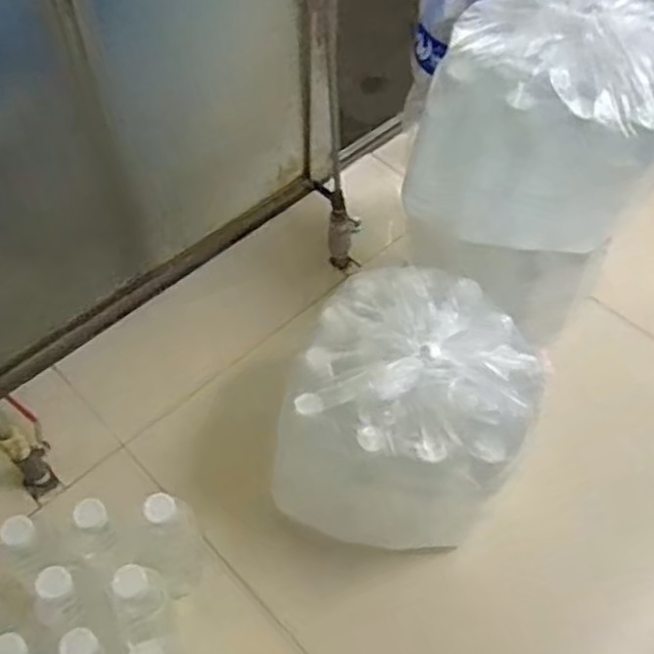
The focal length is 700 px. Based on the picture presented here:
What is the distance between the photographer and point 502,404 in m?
0.642

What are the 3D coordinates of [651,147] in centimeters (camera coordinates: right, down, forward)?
(29.9, -16.6, 66.7)

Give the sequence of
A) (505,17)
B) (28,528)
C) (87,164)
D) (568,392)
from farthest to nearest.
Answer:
(568,392) → (87,164) → (505,17) → (28,528)

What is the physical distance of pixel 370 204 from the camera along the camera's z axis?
3.759ft

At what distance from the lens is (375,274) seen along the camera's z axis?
2.460 feet

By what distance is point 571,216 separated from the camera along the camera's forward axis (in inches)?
29.60

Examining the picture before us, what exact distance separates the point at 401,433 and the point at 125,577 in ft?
0.880

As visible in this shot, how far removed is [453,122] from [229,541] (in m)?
0.504

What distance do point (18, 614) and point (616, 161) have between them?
69.3 cm

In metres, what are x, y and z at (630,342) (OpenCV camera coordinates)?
(0.402, 0.021, 0.958)

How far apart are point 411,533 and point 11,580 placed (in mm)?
395

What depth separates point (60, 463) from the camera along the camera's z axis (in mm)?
820

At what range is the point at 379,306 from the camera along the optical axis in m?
0.707

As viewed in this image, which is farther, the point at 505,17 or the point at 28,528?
the point at 505,17

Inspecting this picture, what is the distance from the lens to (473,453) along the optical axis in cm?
63.7

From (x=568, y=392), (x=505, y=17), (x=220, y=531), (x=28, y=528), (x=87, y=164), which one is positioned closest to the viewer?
(x=28, y=528)

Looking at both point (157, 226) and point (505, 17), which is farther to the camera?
point (157, 226)

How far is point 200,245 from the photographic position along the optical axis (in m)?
1.040

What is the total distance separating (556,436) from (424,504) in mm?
333

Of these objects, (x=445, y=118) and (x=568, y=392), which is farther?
(x=568, y=392)

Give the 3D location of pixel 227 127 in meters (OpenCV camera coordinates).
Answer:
(-0.141, -0.279, 0.985)

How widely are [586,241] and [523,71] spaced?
20.7cm

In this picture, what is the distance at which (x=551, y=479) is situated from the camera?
3.134ft
